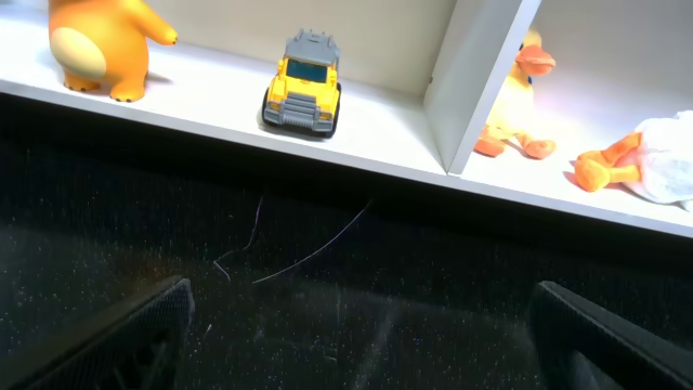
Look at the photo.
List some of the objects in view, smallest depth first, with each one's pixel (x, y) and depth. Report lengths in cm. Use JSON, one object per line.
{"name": "orange dinosaur toy", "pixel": [94, 42], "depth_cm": 25.1}
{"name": "yellow toy truck", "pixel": [304, 91], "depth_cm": 27.4}
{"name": "white plush toy", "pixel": [655, 161], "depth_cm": 31.6}
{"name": "yellow plush duck", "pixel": [511, 114], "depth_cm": 34.8}

